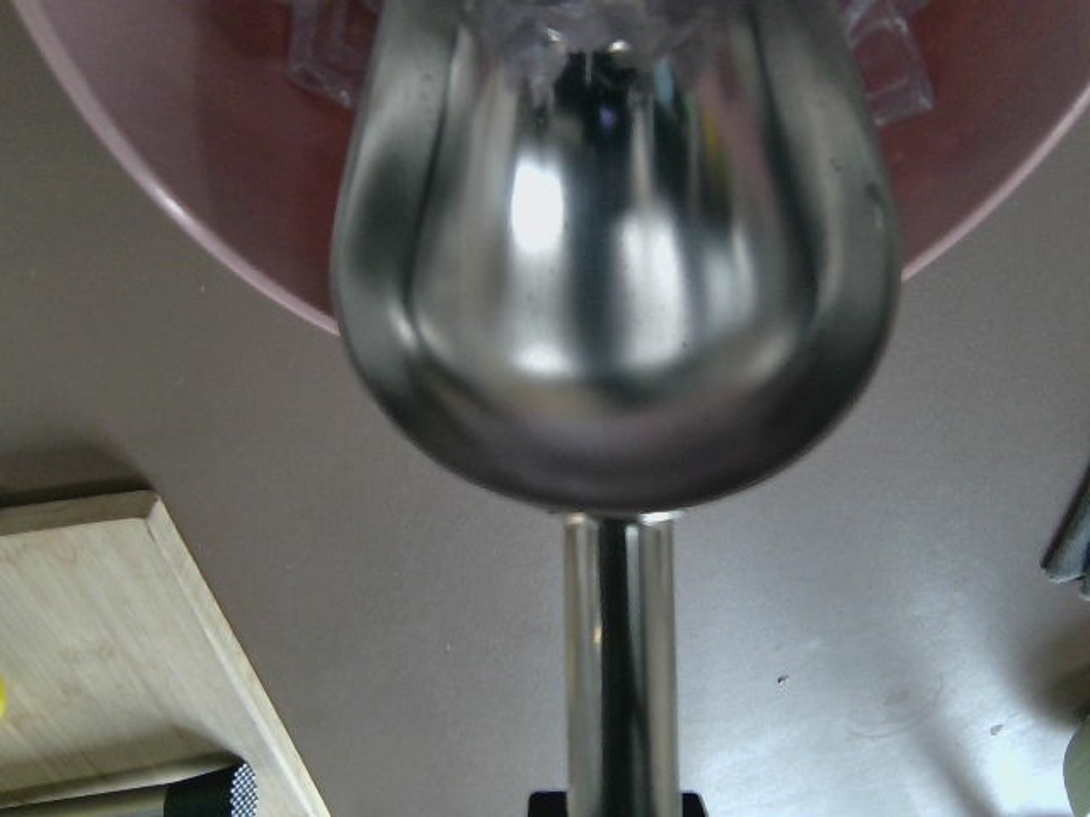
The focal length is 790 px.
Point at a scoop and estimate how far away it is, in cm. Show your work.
Location: (619, 268)
Edge pixels: (385, 408), (843, 408)
Apparent size = 843 − 385 = 458 px
Physical size ≈ 7.7 cm
Depth = focal length × physical size ÷ apparent size = 790 × 7.7 ÷ 458 = 13.3 cm
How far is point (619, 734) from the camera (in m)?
0.106
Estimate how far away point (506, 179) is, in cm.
12.5
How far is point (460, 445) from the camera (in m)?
0.129
